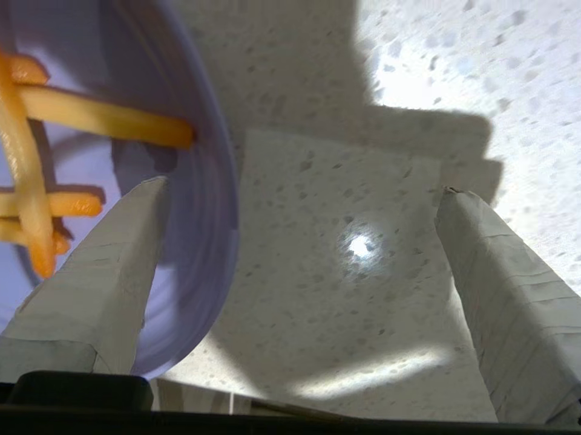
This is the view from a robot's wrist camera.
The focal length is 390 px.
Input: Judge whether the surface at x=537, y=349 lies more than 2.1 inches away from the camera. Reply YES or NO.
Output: YES
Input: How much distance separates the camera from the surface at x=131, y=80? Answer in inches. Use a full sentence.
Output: The camera is separated from the surface at x=131, y=80 by 5.0 inches.
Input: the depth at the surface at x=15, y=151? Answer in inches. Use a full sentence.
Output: The photo places the surface at x=15, y=151 at a depth of 4.9 inches.
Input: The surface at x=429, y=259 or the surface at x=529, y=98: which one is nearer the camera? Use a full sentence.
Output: In this photo, of the surface at x=429, y=259 and the surface at x=529, y=98, the one closer to the camera is the surface at x=529, y=98.
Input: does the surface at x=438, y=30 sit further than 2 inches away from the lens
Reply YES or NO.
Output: YES
